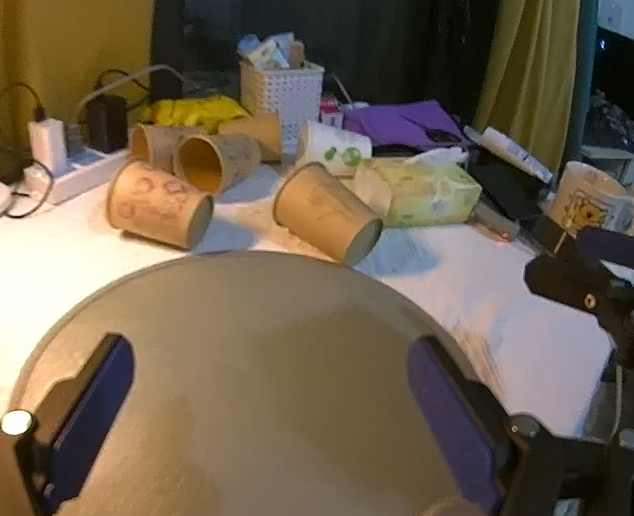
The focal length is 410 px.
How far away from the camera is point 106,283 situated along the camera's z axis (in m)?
0.30

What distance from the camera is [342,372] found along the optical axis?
0.878 ft

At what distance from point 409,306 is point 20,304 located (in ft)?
1.05

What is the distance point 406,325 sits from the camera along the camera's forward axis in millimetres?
312

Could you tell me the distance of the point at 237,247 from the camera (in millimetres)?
371

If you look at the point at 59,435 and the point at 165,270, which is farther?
the point at 165,270

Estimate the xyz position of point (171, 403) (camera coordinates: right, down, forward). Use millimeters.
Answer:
(-86, 90, 226)

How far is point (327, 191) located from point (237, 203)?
12.7 cm

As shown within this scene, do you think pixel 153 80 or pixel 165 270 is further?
pixel 153 80

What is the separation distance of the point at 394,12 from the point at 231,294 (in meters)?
0.98

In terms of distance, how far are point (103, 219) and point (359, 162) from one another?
0.966ft

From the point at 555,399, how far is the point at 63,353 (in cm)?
36.5

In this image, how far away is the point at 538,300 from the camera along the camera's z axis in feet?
1.17

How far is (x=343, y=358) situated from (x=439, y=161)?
0.27m

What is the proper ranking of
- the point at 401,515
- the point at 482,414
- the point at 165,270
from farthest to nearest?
the point at 165,270 > the point at 401,515 > the point at 482,414

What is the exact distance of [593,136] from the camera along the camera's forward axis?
109.3 cm

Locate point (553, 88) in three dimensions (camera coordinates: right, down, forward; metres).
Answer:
(0.691, -0.462, 0.943)

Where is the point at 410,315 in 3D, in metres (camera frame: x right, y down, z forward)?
(0.076, 0.047, 0.322)

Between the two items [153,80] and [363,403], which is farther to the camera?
[153,80]

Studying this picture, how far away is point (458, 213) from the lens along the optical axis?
43.9 centimetres

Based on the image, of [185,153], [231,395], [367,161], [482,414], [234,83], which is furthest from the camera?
[234,83]

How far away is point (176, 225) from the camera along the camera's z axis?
329mm

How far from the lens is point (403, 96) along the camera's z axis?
1.14 m
